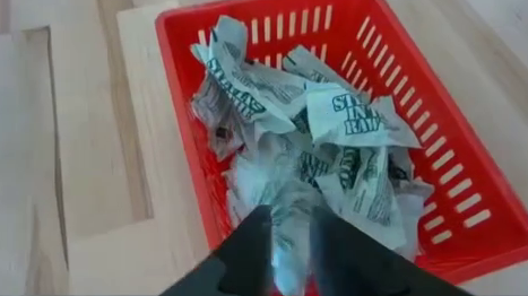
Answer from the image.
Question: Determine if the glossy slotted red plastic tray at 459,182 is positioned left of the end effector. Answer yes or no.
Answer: No.

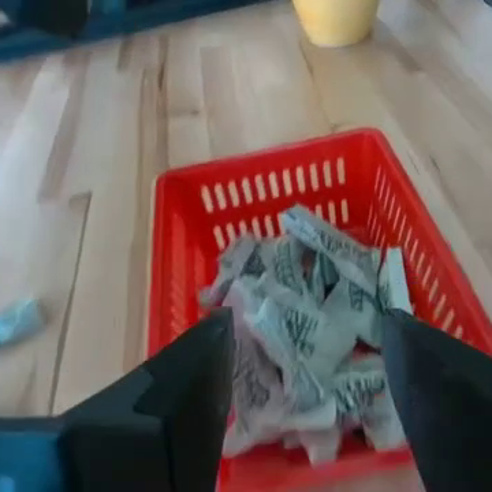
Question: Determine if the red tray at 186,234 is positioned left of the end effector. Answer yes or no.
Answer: Yes.

